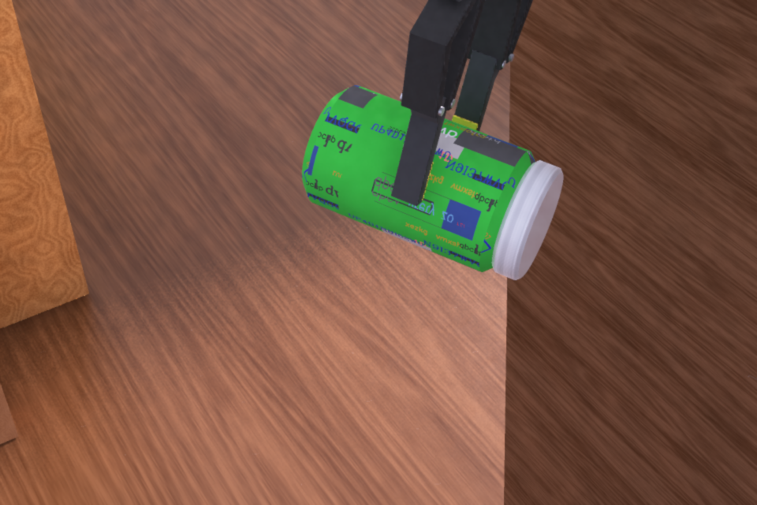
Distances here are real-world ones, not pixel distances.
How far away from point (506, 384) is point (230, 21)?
5.563ft

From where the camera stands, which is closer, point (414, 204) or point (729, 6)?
point (414, 204)

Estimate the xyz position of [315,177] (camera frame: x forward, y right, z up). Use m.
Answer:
(0.668, -0.034, 0.039)

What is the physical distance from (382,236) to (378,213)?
4.726 feet

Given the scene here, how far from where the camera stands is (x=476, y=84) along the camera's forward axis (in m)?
0.689

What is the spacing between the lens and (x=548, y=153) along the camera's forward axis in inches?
37.67

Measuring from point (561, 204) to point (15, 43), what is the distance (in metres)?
1.022

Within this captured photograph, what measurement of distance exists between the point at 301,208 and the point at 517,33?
1.496 meters

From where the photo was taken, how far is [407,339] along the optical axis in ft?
6.260

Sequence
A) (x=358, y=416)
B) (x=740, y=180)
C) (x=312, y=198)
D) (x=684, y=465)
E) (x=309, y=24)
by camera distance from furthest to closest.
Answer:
1. (x=309, y=24)
2. (x=358, y=416)
3. (x=684, y=465)
4. (x=740, y=180)
5. (x=312, y=198)

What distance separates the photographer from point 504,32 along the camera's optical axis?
0.672m

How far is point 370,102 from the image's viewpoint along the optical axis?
0.669m

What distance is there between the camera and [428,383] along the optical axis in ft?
6.022

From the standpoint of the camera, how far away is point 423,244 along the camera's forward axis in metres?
0.666

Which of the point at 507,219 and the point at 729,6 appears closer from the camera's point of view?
the point at 507,219

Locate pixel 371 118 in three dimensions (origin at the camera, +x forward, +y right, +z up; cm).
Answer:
(66.0, -0.4, 7.0)

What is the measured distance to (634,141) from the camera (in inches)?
33.58
